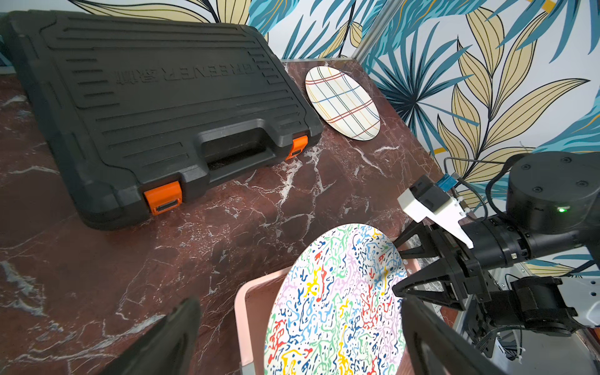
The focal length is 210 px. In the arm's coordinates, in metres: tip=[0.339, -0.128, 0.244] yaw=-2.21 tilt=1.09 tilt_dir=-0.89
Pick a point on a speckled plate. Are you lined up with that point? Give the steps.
Speckled plate: at (334, 308)
Spot straight below the gripper: (235, 317)
Offset right in the image ≈ 0.132 m
Offset up in the image ≈ 0.011 m
Image right, in the arm's axes = (cos(yaw), sin(yaw)) = (cos(-2.21), sin(-2.21)) = (-0.597, -0.803)
Image up, in the arm's axes = (-sin(yaw), cos(yaw)) = (0.803, -0.597)
Move = offset right * image right + offset up * image up = 0.132 * (-0.597, -0.803) + 0.011 * (0.803, -0.597) = (-0.070, -0.113) m
Target = tip + move = (0.339, -0.128) + (-0.070, -0.113) = (0.269, -0.241) m
Distance to move = sqrt((-0.070)^2 + (-0.113)^2) = 0.133 m
Lined up (within 0.02 m)? 0.133 >= 0.02, so no
